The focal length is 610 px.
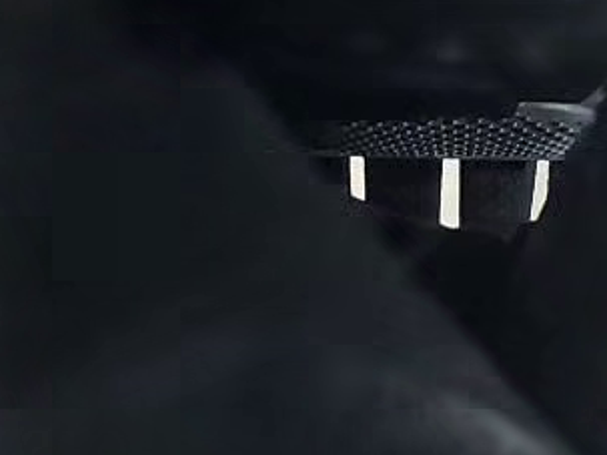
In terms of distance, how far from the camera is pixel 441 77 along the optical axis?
0.228 ft

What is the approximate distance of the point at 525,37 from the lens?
0.199ft

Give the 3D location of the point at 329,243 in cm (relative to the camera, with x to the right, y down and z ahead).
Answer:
(0.3, 0.2, 6.5)

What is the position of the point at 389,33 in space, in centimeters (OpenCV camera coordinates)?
(0.9, -2.0, 6.5)

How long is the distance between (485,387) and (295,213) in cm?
2.7

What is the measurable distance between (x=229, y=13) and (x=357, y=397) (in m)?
0.04

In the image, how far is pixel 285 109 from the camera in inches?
3.22

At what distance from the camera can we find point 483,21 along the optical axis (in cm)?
6.0

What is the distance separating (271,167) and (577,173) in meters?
0.03

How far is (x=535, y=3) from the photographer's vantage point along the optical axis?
56 mm

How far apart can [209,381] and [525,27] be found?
0.05 metres

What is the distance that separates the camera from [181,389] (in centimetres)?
6.1

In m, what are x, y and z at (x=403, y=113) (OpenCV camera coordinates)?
(0.013, -0.015, 0.078)

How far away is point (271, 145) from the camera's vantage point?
0.224 feet

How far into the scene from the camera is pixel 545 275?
0.07 meters

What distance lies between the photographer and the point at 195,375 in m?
0.06

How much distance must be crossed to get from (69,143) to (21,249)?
1.1 cm
